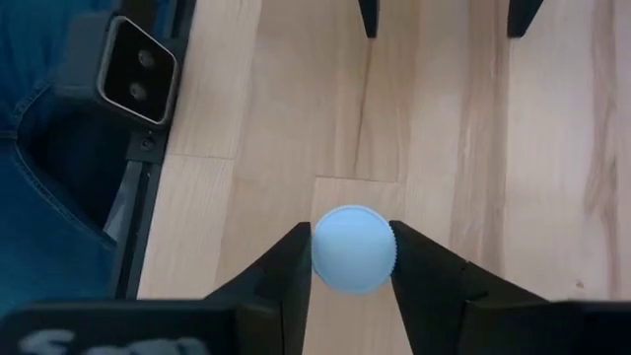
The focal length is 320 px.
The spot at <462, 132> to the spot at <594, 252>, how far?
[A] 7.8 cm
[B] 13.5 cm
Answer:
A
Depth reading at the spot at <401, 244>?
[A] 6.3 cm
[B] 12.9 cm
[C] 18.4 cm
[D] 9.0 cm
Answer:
D
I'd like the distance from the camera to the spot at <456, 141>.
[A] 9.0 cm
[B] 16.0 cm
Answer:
B
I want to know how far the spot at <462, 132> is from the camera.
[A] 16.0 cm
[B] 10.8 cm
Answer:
A
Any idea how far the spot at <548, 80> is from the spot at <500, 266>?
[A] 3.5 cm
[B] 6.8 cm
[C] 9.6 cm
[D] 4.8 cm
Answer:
C
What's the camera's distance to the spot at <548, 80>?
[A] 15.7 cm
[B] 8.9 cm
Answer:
A
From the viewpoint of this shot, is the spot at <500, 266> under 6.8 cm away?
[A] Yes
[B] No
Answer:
B
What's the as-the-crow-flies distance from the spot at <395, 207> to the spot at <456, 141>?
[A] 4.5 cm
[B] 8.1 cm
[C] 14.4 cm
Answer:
A
